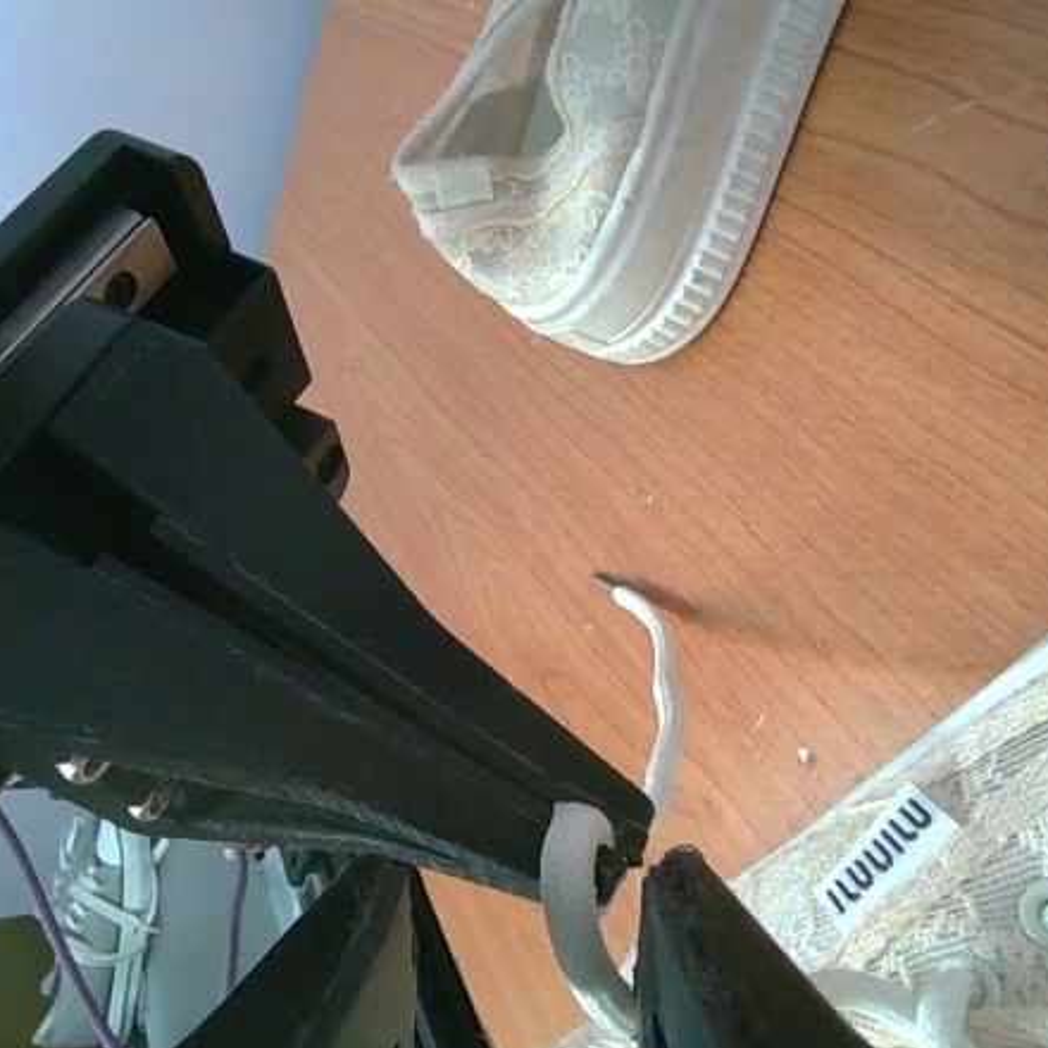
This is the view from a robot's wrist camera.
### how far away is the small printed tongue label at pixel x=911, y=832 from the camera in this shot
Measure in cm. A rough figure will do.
14 cm

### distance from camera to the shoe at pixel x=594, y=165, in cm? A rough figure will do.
23 cm

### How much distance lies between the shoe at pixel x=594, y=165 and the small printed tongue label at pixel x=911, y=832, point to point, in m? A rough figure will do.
0.17 m

